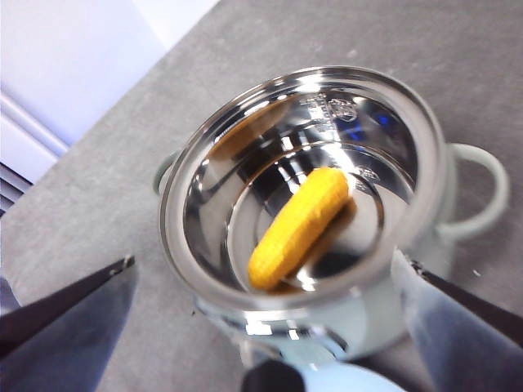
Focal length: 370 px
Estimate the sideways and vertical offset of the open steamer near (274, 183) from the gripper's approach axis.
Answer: 0.7 cm right, 6.4 cm down
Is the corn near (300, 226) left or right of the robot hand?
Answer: Right
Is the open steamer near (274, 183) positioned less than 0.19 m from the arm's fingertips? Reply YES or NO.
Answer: NO
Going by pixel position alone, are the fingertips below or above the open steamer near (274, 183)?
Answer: Below
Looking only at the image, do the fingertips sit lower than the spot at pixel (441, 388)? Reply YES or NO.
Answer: NO
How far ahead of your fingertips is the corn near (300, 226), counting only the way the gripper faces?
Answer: 17.7 cm
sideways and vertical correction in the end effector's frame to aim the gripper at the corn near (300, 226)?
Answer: 2.9 cm right, 7.1 cm down
